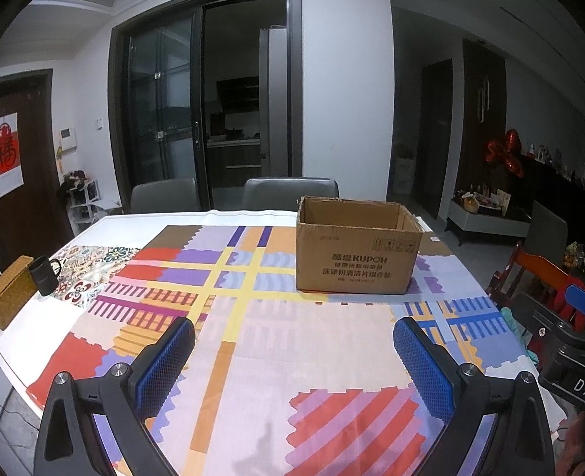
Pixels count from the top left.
(1) Say the depth of the spot at pixel (105, 190).
A: 498 centimetres B: 166 centimetres C: 288 centimetres
Solution: B
(2) How much farther off is the spot at pixel (128, 158) than the spot at pixel (378, 88)?
A: 21 centimetres B: 40 centimetres
Solution: B
(3) What's the camera's distance to the spot at pixel (363, 362)?
A: 32 centimetres B: 8 centimetres C: 16 centimetres D: 4 centimetres
Solution: A
(4) whats closer to the camera the spot at pixel (347, 236) or the spot at pixel (94, 188)
A: the spot at pixel (347, 236) B: the spot at pixel (94, 188)
Solution: A
(5) Estimate the camera's range to the spot at pixel (390, 353).
A: 59 centimetres B: 33 centimetres
Solution: B
